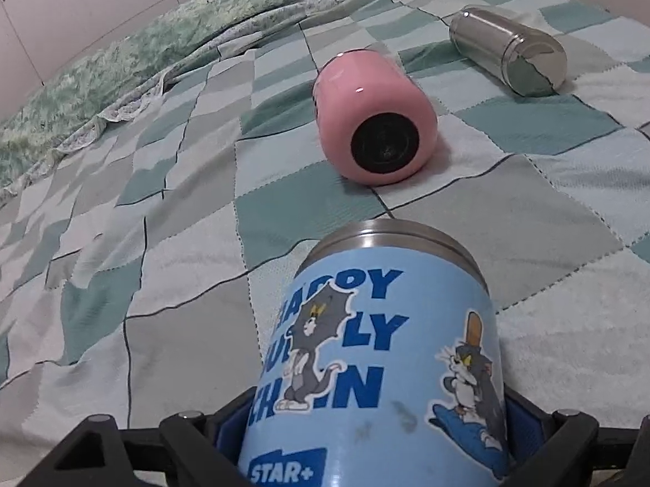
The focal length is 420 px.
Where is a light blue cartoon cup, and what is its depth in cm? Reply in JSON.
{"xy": [383, 364], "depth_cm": 10.2}
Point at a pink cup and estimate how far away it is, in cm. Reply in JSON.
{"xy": [377, 119], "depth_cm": 25.0}
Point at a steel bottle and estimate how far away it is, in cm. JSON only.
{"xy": [508, 52], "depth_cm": 30.0}
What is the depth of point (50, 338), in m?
0.28
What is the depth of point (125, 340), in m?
0.25
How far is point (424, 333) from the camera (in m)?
0.11
